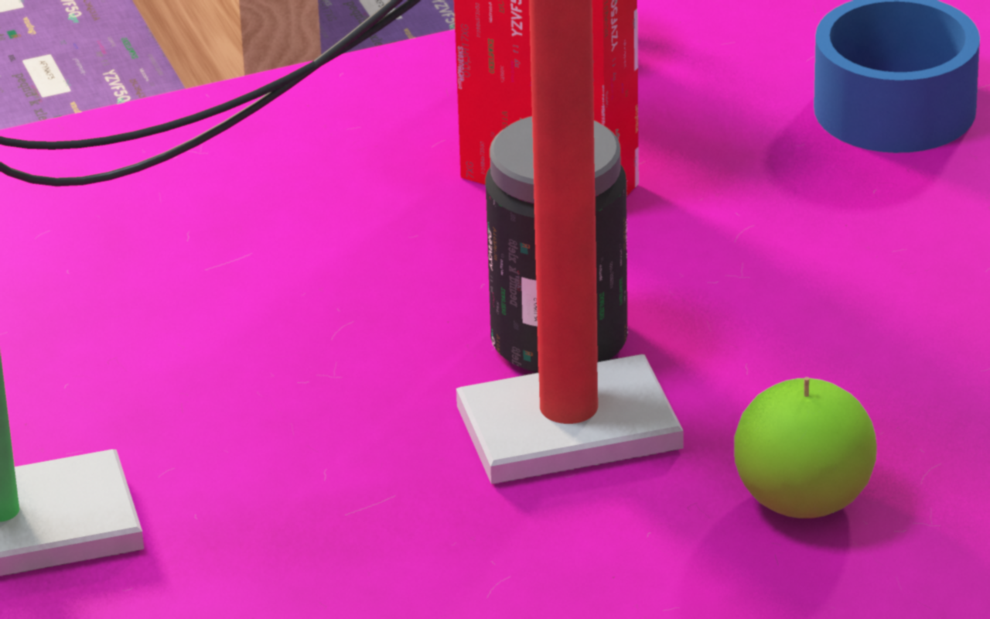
Depth reading at the surface at [928, 24]?
1. 4.9 m
2. 2.3 m
Answer: 2. 2.3 m
How far is the surface at [66, 533] from the surface at [442, 16]?
1. 0.8 m
2. 1.2 m
3. 1.8 m
Answer: 3. 1.8 m
How much distance separates the camera from the surface at [651, 53]?
1. 3.4 m
2. 2.3 m
Answer: 2. 2.3 m
Tell me the distance between the camera and the surface at [529, 456].
1. 1.0 m
2. 0.5 m
3. 2.0 m
4. 0.3 m
Answer: 3. 2.0 m
Checking: how far is the surface at [529, 456] from the surface at [933, 281]?
1. 0.3 m
2. 0.4 m
Answer: 1. 0.3 m
Checking: how far is the surface at [66, 533] from my camera right now?
1. 1.4 m
2. 2.0 m
3. 2.8 m
4. 1.0 m
Answer: 2. 2.0 m
Depth estimate for the surface at [933, 281], please.
1. 4.5 m
2. 2.2 m
3. 9.3 m
4. 19.4 m
Answer: 2. 2.2 m
Is it the case that the surface at [442, 16] lies farther from the camera than the surface at [237, 303]?
1. No
2. Yes
Answer: 2. Yes
